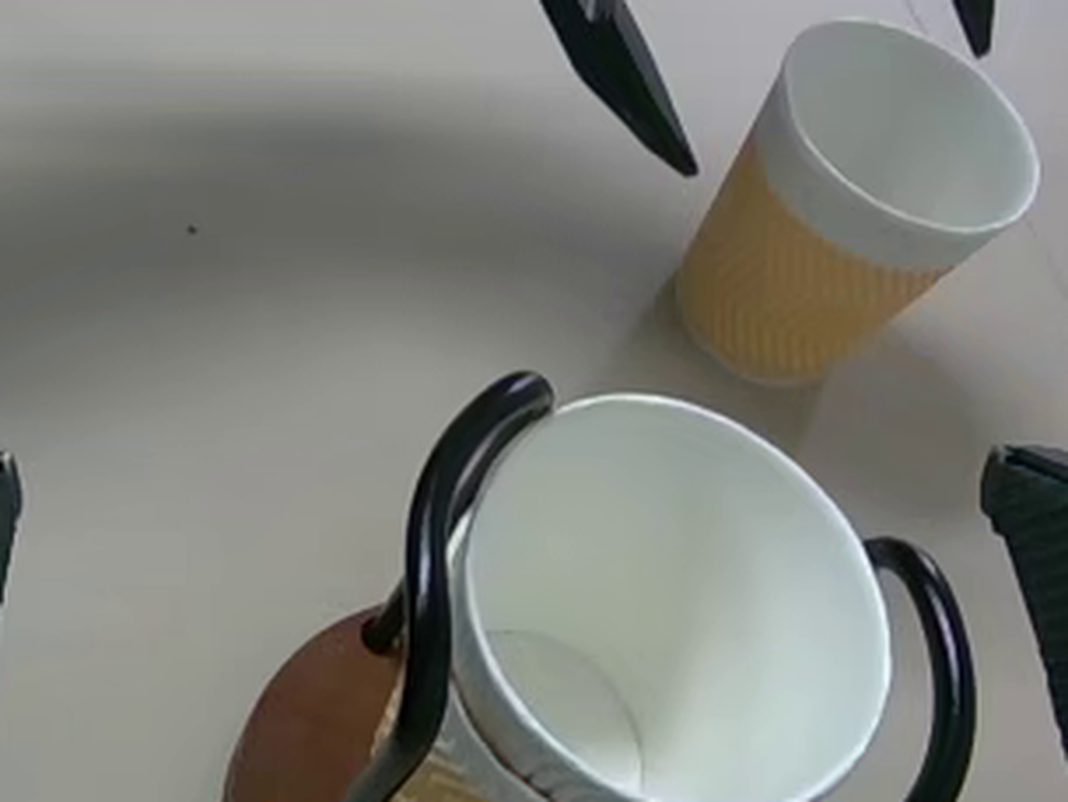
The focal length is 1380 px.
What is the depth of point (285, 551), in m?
0.336
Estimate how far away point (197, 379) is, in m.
0.358
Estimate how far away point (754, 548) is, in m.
0.253
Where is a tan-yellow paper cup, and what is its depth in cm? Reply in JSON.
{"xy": [775, 271], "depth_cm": 36.9}
